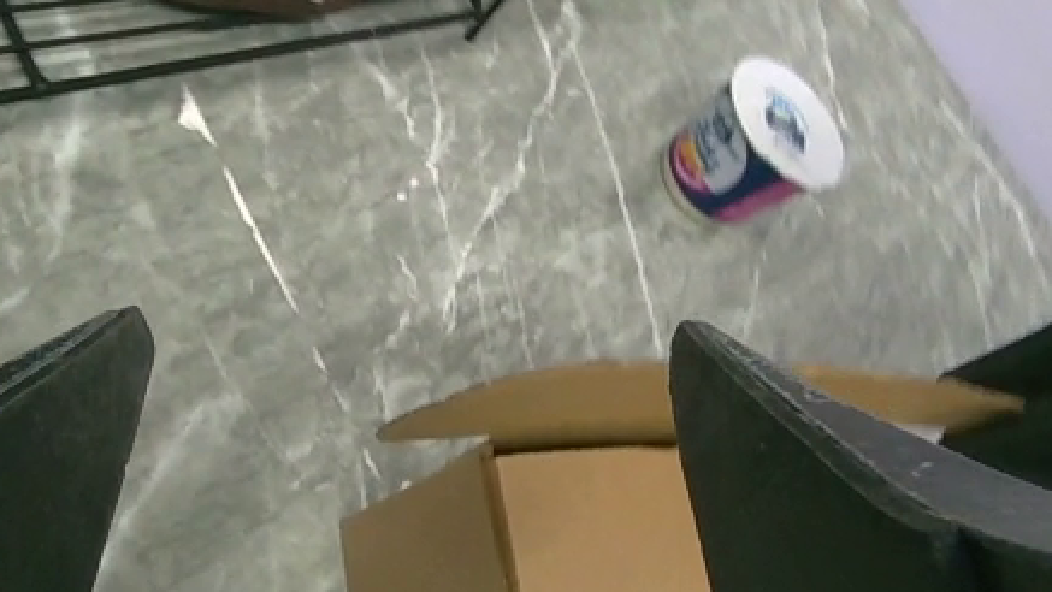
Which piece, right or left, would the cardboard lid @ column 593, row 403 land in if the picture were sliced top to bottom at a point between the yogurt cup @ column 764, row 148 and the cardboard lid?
left
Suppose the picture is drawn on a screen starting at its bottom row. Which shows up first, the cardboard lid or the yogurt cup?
the cardboard lid
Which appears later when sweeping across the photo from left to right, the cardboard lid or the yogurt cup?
the yogurt cup
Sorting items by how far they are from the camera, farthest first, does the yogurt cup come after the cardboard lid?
no
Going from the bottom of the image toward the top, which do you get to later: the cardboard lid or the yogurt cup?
the yogurt cup
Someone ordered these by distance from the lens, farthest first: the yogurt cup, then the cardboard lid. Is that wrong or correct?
correct
